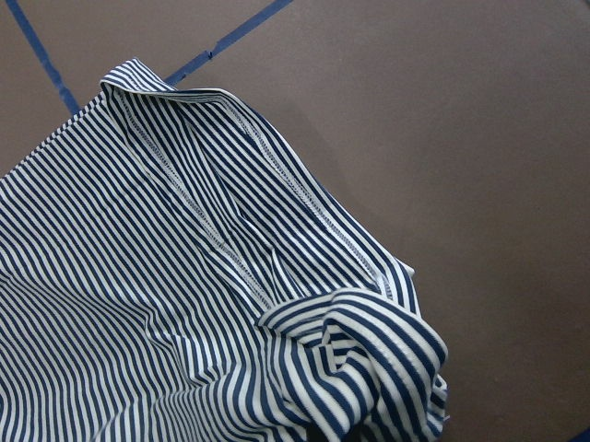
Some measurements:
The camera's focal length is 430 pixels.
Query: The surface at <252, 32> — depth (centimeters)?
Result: Close to 36.5 cm.
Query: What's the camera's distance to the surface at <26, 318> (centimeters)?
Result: That's 35.0 cm.
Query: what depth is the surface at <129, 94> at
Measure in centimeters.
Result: Close to 35.1 cm.
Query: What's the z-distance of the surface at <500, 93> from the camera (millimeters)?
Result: The camera is 324 mm from the surface at <500, 93>.
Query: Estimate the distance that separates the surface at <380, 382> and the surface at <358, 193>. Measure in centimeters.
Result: Roughly 14.7 cm in a straight line.
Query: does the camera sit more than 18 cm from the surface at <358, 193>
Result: yes
